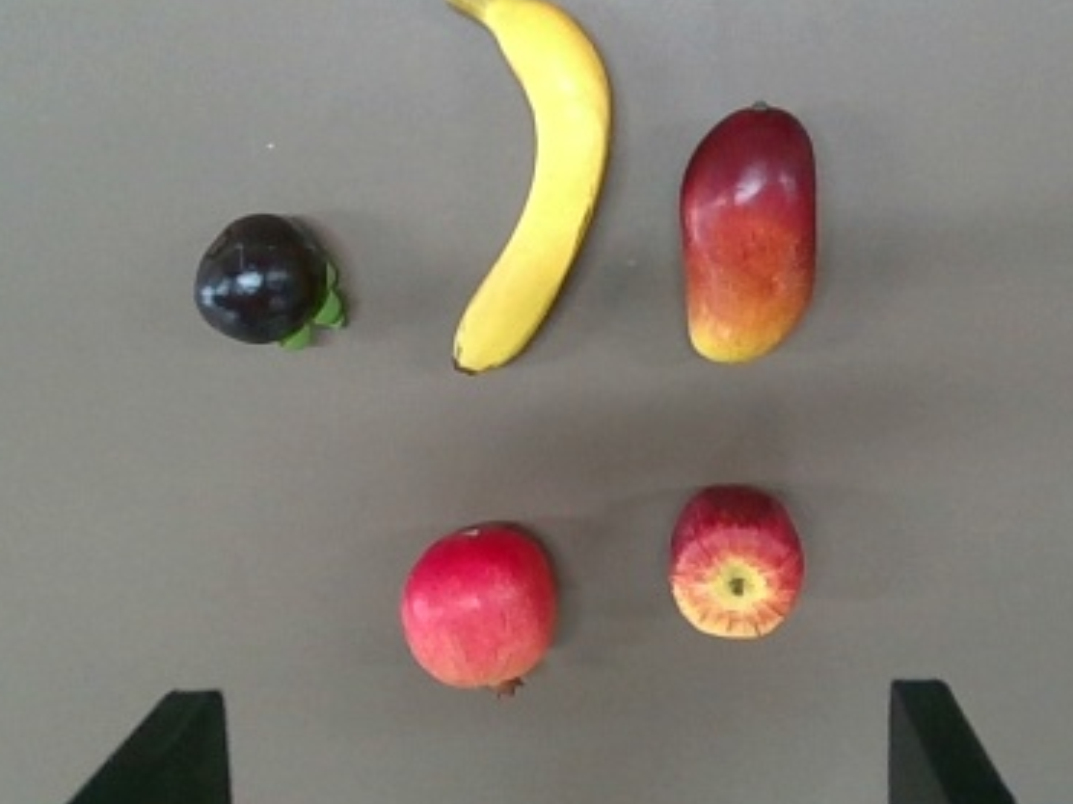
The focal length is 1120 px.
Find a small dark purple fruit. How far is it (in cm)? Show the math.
Position in the image: (264, 273)
Endpoints: (198, 280), (336, 280)
Size in pixels = 336 − 198 = 138 px
Real size ≈ 6.4 cm
Depth = focal length × real size ÷ size in pixels = 1120 × 6.4 ÷ 138 = 51.9 cm
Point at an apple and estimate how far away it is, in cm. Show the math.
Position in the image: (733, 571)
Endpoints: (736, 487), (736, 637)
Size in pixels = 637 − 487 = 150 px
Real size ≈ 7.2 cm
Depth = focal length × real size ÷ size in pixels = 1120 × 7.2 ÷ 150 = 53.8 cm
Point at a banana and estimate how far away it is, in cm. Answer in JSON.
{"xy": [553, 59], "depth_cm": 51.6}
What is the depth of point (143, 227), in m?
0.572
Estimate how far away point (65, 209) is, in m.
0.572
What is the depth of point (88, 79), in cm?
55.6
